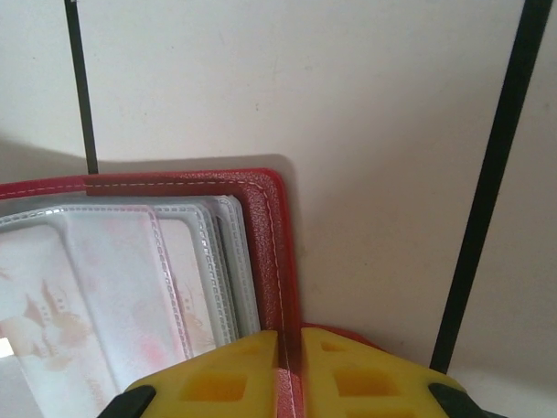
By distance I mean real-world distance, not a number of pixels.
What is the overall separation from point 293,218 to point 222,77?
3.6cm

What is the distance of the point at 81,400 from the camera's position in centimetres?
12.4

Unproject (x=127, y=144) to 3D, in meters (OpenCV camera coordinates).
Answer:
(-0.040, -0.017, 0.097)

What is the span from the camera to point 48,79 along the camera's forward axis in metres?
0.099

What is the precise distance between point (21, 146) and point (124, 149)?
0.041 metres

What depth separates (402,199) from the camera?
0.245 ft

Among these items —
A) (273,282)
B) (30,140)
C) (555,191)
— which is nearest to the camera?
(555,191)

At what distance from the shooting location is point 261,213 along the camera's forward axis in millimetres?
83

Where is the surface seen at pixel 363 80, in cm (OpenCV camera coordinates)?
(1.7, -2.5, 7.0)

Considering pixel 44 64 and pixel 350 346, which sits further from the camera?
pixel 44 64

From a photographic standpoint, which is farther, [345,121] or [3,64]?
[3,64]

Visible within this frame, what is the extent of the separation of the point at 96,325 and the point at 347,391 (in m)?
0.077

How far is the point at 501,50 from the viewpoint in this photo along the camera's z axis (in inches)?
2.40

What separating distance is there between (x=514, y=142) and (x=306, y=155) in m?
0.039

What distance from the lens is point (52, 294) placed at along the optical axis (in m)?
0.107

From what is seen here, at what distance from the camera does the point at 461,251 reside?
7.4cm

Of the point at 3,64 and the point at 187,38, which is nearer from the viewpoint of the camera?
the point at 187,38

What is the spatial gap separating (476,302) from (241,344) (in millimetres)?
51

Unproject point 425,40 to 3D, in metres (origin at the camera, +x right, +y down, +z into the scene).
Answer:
(0.026, -0.030, 0.065)

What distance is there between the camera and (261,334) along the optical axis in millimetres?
85

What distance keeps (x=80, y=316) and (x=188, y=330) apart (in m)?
0.039

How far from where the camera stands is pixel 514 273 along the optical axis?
0.233ft

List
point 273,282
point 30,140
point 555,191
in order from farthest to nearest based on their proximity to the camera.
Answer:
point 30,140
point 273,282
point 555,191
